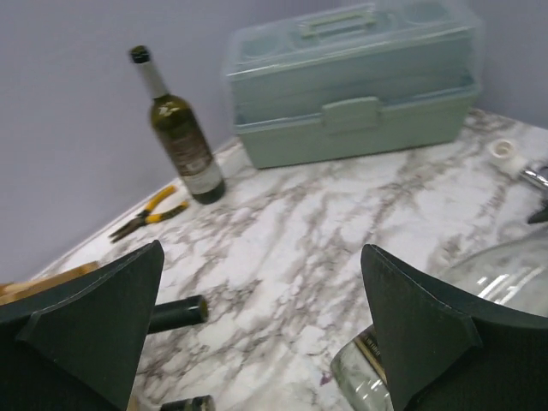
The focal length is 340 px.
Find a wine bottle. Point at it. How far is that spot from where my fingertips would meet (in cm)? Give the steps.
Where the fingertips would meet: pixel (261, 252), depth ≈ 14.9 cm
Wine bottle: pixel (174, 122), depth ≈ 52.4 cm
Ahead = object depth − fingertip depth = 52.4 − 14.9 = 37.5 cm
Right of the fingertips ≈ -15.4 cm
Down from the fingertips ≈ -15.6 cm
Distance = √(ahead² + right² + down²) = √(37.5² + (-15.4)² + (-15.6)²) = 43.4 cm
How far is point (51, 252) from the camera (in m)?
0.641
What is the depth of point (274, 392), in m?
0.412
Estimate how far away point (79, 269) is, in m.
0.380
